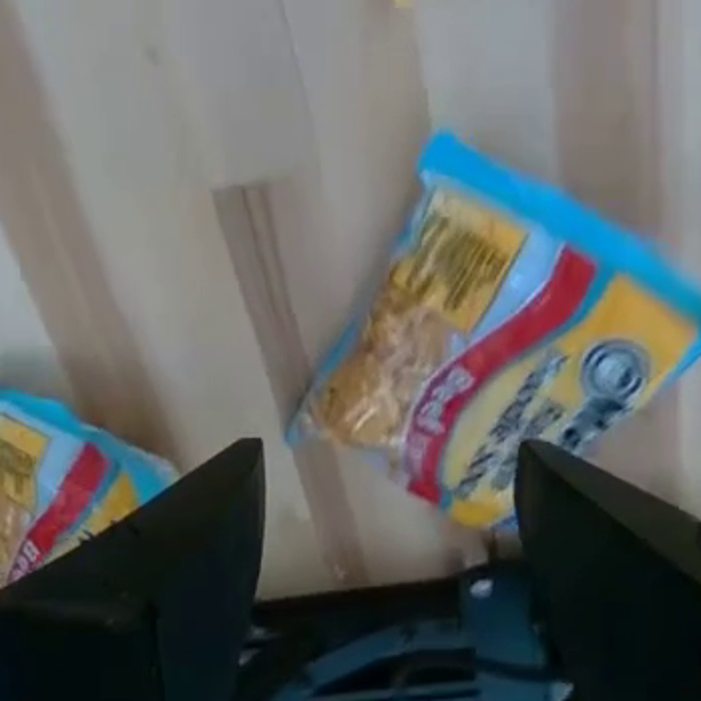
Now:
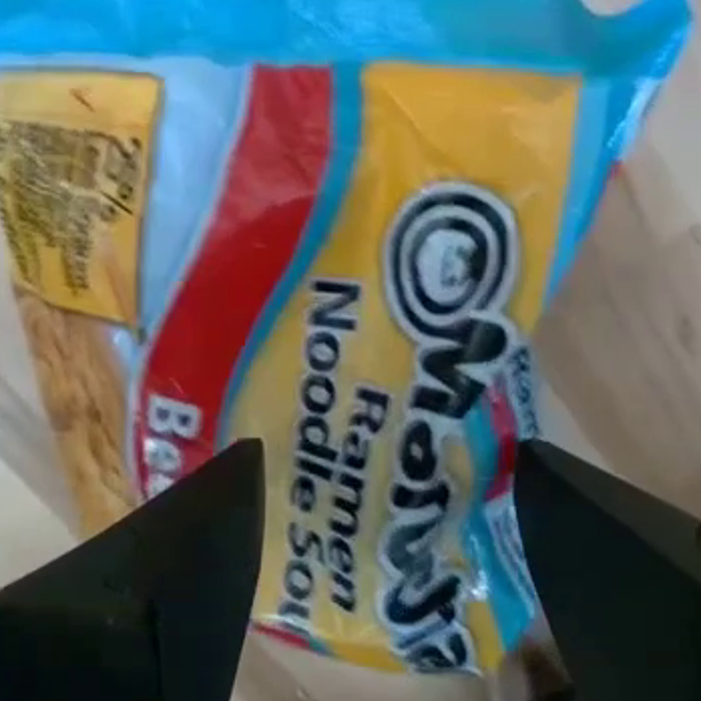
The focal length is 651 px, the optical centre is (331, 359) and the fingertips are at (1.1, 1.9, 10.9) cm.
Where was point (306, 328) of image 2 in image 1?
[534, 366]
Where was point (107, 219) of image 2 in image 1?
[479, 284]
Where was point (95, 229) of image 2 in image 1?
[471, 286]
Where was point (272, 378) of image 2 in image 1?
[508, 381]
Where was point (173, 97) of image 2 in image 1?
[529, 242]
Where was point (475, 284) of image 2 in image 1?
[624, 381]
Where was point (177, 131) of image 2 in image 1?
[525, 258]
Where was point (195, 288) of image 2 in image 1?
[505, 330]
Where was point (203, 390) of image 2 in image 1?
[480, 374]
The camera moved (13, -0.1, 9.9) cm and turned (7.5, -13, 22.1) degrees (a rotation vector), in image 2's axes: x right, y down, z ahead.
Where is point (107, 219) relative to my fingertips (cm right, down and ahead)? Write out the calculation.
Same point in image 1: (479, 284)
Lens distortion: small
Without the rotation = (479, 284) rotated by (-7.5, 13, -22.1) degrees = (613, 283)
Shift in x = 613 − 107 = 506 px
Pixels from centre = 613 − 331 = 282 px
Depth = (focal length × move right − pixels from centre × move ahead) ÷ shift = (651 × 13 − 282 × 9.9) ÷ 506 = (8463 − 2791.8) ÷ 506 = 5671.2 ÷ 506 = 11.2 cm
Right of the camera = (x − centre x) × depth ÷ focal length = (107 − 331) × 11.2 ÷ 651 = -3.9 cm
Down from the camera = (y − centre y) × depth ÷ focal length = (219 − 359) × 11.2 ÷ 651 = -2.4 cm
Offset = (right, down, depth) − fingertips = (-3.9, -2.4, 11.2) − (1.1, 1.9, 10.9) = (-5.0, -4.3, 0.3) cm
If I closed now, would that point be between the fingertips? no
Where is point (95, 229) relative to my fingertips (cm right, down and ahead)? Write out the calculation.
Same point in image 1: (471, 286)
Lens distortion: small
Without the rotation = (471, 286) rotated by (-7.5, 13, -22.1) degrees = (605, 288)
Shift in x = 605 − 95 = 510 px
Pixels from centre = 605 − 331 = 274 px
Depth = (focal length × move right − pixels from centre × move ahead) ÷ shift = (651 × 13 − 274 × 9.9) ÷ 510 = (8463 − 2712.6) ÷ 510 = 5750.4 ÷ 510 = 11.3 cm
Right of the camera = (x − centre x) × depth ÷ focal length = (95 − 331) × 11.3 ÷ 651 = -4.1 cm
Down from the camera = (y − centre y) × depth ÷ focal length = (229 − 359) × 11.3 ÷ 651 = -2.3 cm
Offset = (right, down, depth) − fingertips = (-4.1, -2.3, 11.3) − (1.1, 1.9, 10.9) = (-5.2, -4.2, 0.4) cm
If I closed now, would that point be between the fingertips? no
